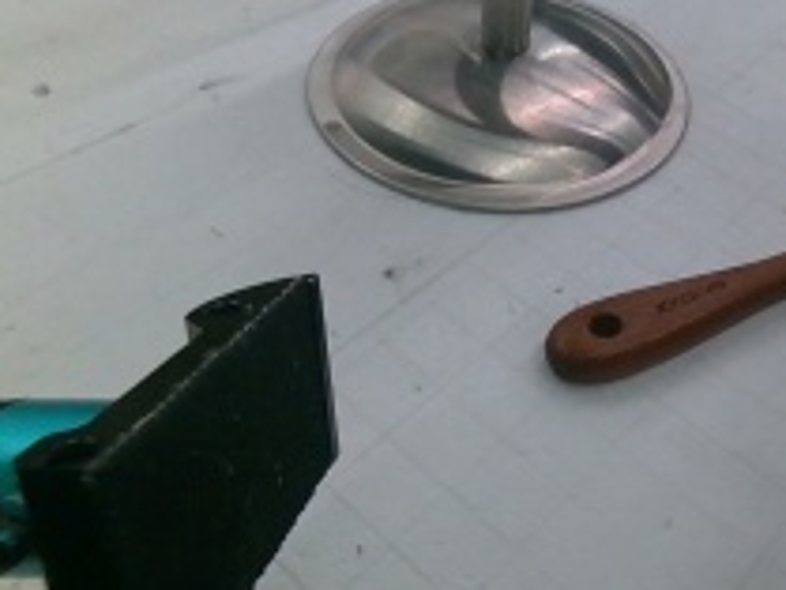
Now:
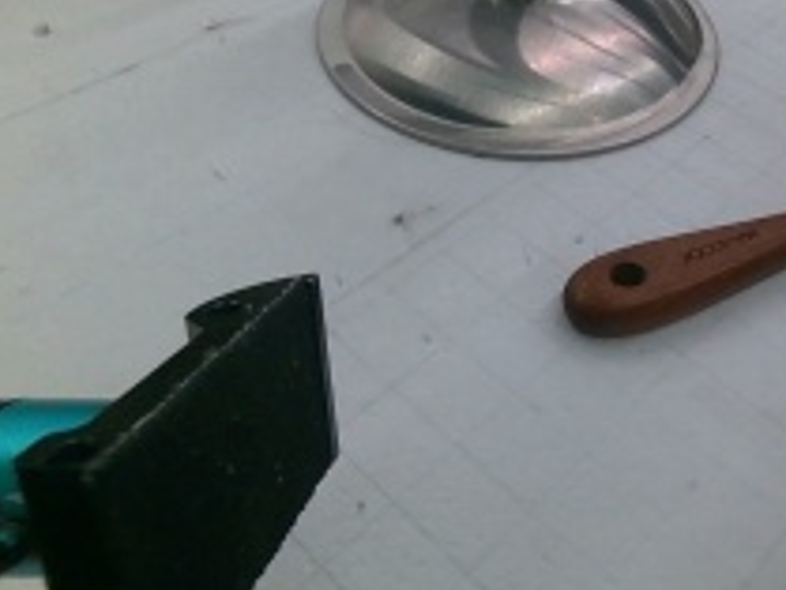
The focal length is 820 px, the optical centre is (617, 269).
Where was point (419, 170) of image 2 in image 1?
[407, 225]
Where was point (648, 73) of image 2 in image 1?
[624, 125]
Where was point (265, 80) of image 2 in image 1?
[258, 138]
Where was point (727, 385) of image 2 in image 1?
[699, 427]
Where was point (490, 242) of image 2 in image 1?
[476, 294]
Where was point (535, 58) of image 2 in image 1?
[517, 113]
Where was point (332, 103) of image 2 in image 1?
[323, 159]
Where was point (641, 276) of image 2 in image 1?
[617, 326]
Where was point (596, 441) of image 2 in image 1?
[578, 483]
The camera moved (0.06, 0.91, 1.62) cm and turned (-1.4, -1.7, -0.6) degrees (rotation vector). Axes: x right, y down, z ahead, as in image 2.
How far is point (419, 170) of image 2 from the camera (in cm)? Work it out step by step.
Match in image 1: (407, 225)
Lens distortion: small
Corrected for the turn = (407, 225) rotated by (1.4, 1.7, 0.6) degrees = (433, 203)
Disparity in y = 203 - 170 = 33 px
Pixels from centre = 203 - 269 = -66 px
Depth = (focal length * move down - pixels from centre * move ahead) / disparity = (820 * 0.91 - (-66) * 1.62) / 33 = (746.2 - (-106.92)) / 33 = 853.12 / 33 = 25.9 cm
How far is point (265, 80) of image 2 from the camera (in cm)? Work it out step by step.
Match in image 1: (258, 138)
Lens distortion: small
Corrected for the turn = (258, 138) rotated by (1.4, 1.7, 0.6) degrees = (287, 116)
Disparity in y = 116 - 80 = 36 px
Pixels from centre = 116 - 269 = -153 px
Depth = (focal length * move down - pixels from centre * move ahead) / disparity = (820 * 0.91 - (-153) * 1.62) / 36 = (746.2 - (-247.86)) / 36 = 994.06 / 36 = 27.6 cm
